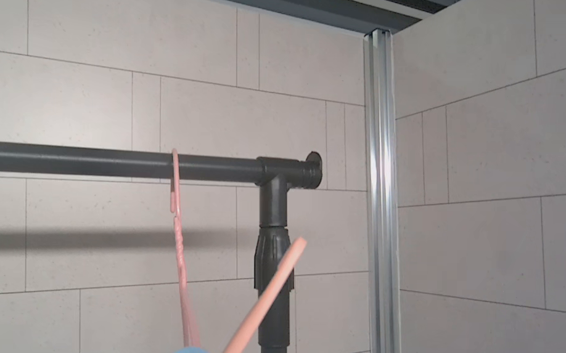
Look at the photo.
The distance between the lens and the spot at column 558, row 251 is 51.8cm.
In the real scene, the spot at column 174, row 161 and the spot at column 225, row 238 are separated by 26.9cm, point to point.
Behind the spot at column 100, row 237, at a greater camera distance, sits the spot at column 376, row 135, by 23.5cm.
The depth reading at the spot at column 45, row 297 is 42.4cm.
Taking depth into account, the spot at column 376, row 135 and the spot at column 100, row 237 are 44.9cm apart.
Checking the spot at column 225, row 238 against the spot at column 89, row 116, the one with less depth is the spot at column 89, row 116.
